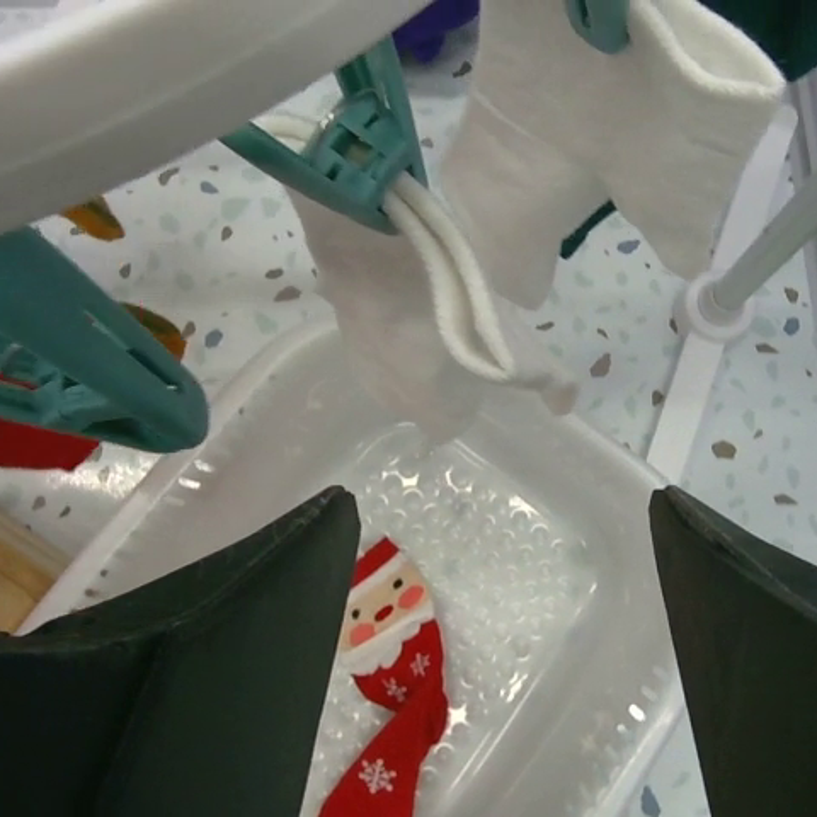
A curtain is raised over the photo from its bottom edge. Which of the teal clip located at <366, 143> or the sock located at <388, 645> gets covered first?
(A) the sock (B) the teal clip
A

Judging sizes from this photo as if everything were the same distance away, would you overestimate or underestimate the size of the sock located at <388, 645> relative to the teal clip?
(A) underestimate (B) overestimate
A

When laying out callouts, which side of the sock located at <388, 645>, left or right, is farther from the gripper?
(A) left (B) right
A

